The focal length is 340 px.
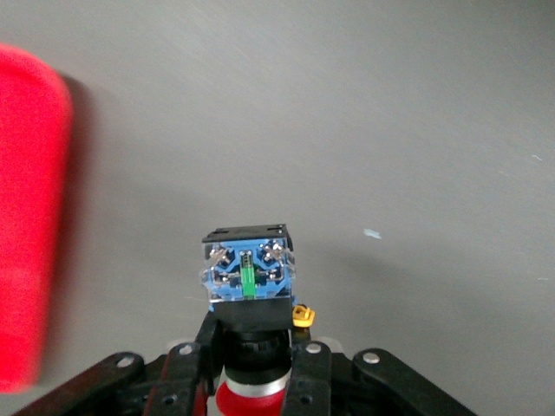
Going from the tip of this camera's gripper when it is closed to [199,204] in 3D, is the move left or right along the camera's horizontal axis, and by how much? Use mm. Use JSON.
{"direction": "left", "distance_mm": 62}

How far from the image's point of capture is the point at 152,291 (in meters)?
0.33

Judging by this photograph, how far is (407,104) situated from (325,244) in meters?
0.13

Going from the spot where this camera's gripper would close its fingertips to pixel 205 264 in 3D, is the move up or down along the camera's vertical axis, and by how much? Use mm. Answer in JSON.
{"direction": "up", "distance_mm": 42}

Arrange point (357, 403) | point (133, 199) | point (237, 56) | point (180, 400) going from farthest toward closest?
1. point (133, 199)
2. point (237, 56)
3. point (357, 403)
4. point (180, 400)

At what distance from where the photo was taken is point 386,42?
25.4cm

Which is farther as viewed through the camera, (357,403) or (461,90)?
(461,90)

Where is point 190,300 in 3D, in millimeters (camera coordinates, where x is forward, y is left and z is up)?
(320, 86, -84)

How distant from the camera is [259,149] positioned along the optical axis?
0.28m

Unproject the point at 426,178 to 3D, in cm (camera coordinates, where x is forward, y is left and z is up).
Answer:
(26.6, -11.6, 2.6)

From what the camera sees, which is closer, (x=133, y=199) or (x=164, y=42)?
(x=164, y=42)

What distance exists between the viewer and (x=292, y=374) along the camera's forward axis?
0.10 m

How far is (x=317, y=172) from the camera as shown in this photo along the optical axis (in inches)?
10.99

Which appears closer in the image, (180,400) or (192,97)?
(180,400)

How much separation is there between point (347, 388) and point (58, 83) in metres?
0.31

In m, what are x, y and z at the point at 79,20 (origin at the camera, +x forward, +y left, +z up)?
(0.291, 0.175, 0.167)

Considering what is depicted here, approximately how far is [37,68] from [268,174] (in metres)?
0.21

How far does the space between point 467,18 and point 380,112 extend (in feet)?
0.29

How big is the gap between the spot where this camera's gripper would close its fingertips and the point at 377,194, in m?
0.16

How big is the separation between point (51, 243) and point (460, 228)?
1.223 ft

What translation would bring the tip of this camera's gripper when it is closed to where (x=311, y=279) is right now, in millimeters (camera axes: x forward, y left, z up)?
(131, -38, 3)

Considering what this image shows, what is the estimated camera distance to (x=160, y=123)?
0.29 metres

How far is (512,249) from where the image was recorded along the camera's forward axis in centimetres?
26.3

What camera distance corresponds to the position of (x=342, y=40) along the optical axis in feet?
0.85

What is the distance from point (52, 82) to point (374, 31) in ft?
0.86

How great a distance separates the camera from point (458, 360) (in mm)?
285

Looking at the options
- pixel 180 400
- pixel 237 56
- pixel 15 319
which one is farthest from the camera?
pixel 15 319
